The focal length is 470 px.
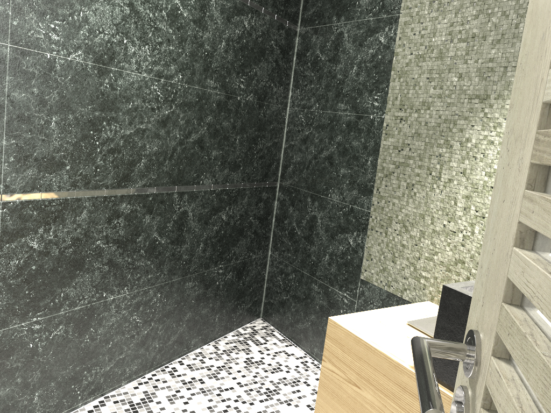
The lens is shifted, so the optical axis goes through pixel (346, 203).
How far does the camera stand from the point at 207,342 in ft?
10.2

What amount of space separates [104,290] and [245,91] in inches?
56.0

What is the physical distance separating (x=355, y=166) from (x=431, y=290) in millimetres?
898

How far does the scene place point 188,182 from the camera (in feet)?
8.72

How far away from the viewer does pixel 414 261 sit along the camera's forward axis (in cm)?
246

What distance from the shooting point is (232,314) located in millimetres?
3308

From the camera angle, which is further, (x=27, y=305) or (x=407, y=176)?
(x=407, y=176)

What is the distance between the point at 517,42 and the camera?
6.68 ft

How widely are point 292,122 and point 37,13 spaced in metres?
1.82

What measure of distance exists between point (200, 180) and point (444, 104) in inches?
56.9

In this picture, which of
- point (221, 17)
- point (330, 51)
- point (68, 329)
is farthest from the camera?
point (330, 51)

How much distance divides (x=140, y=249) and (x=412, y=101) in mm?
1622

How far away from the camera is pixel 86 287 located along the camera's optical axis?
85.8 inches

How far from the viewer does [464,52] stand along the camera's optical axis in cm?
225

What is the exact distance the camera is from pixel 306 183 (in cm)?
324

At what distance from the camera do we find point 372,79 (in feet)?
9.03

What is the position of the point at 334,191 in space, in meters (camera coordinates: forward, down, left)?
(3.00, -0.08, 0.07)

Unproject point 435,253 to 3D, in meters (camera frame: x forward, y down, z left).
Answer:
(2.35, 0.25, -0.45)

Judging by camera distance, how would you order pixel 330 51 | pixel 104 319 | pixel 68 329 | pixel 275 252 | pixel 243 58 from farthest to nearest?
pixel 275 252, pixel 330 51, pixel 243 58, pixel 104 319, pixel 68 329

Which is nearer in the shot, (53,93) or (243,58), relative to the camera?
(53,93)

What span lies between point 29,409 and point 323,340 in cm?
159

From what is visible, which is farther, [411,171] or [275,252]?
[275,252]

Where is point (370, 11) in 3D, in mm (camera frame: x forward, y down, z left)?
(2782, -1134, -146)
